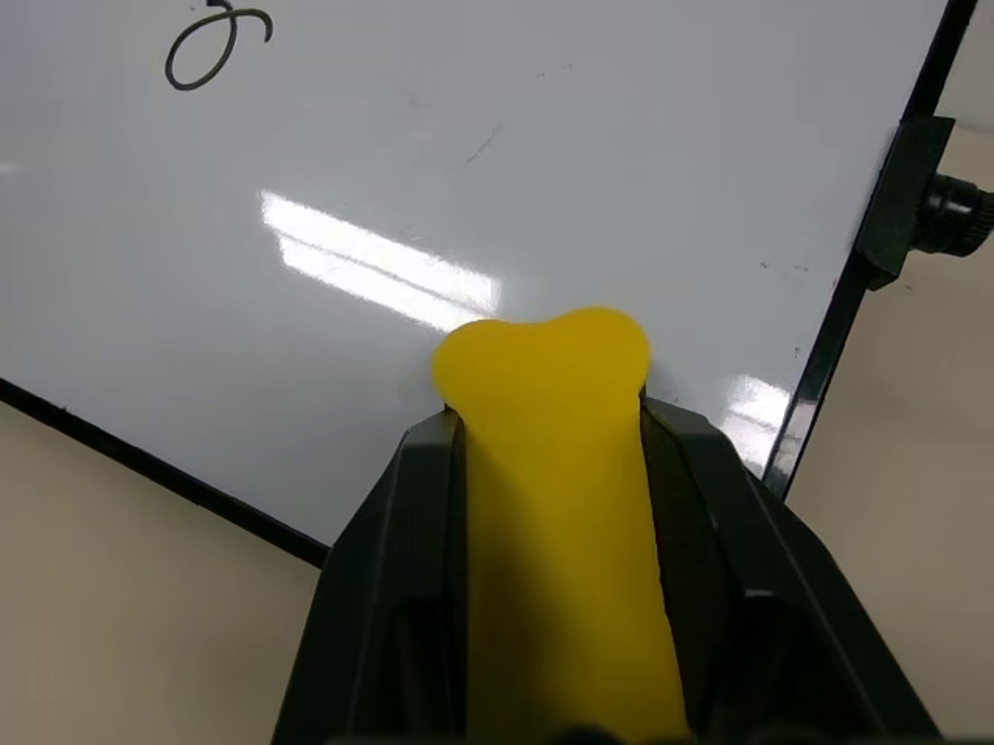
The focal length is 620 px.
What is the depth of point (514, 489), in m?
0.093
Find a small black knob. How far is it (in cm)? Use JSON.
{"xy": [951, 200], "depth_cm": 10.4}
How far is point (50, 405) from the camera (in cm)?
12.0
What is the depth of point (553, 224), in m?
0.116
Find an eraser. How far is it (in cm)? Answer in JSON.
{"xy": [556, 467], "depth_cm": 9.4}
